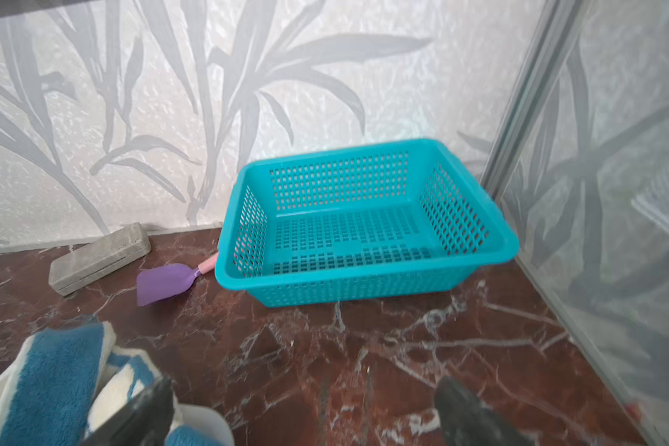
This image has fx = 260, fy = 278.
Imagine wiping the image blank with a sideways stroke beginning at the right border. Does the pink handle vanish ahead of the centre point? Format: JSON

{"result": "no"}

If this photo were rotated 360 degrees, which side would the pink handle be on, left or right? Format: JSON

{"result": "left"}

